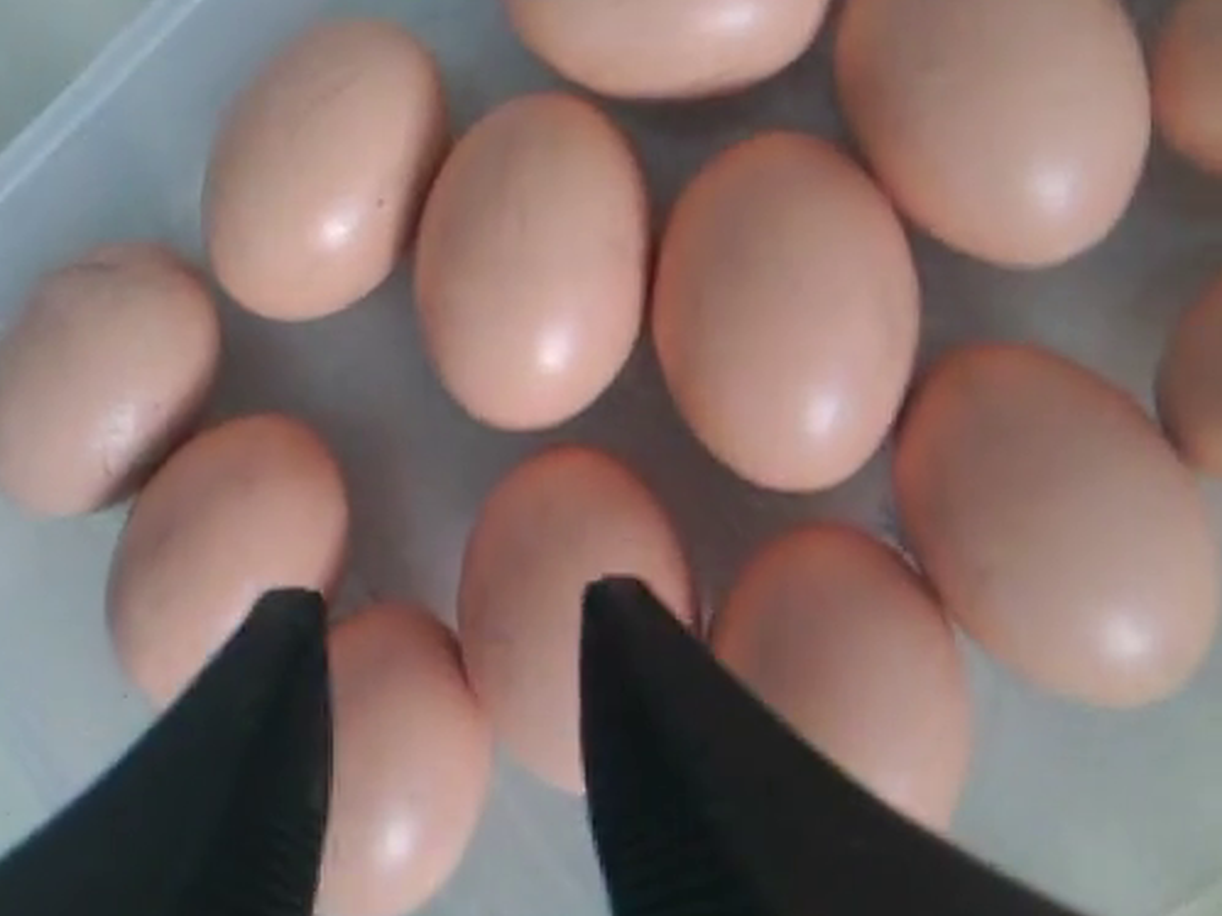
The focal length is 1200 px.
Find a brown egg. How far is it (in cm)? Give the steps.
Position in the image: (787, 297)
Edge pixels: (760, 483), (813, 137)
Apparent size = √((813 - 760)² + (483 - 137)²) = 350 px
Real size ≈ 5.7 cm
Depth = focal length × real size / apparent size = 1200 × 5.7 / 350 = 19.5 cm
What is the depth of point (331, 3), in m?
0.26
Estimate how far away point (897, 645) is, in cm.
18.4
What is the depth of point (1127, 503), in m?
0.17
